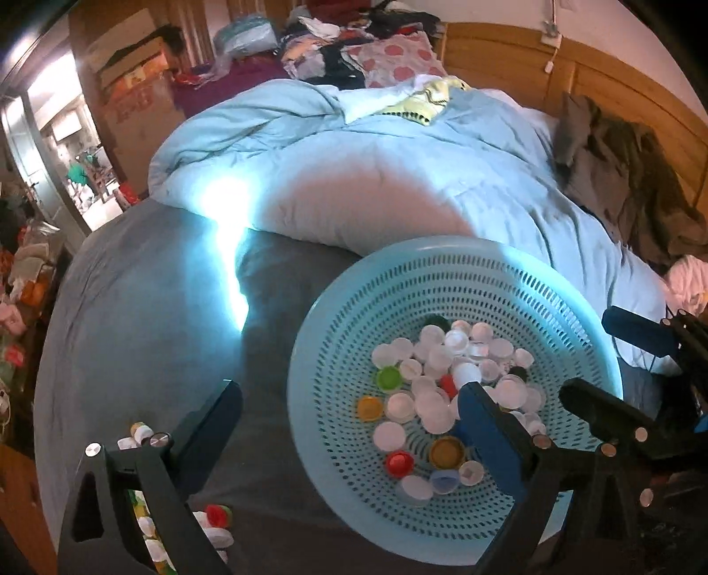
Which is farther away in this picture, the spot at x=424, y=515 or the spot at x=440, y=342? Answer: The spot at x=440, y=342.
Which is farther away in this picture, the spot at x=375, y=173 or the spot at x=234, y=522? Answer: The spot at x=375, y=173.
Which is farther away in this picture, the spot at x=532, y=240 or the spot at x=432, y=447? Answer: The spot at x=532, y=240.
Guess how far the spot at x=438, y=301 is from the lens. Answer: Approx. 36.5 cm.
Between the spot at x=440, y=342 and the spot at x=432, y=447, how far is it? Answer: Approx. 13.5 cm.
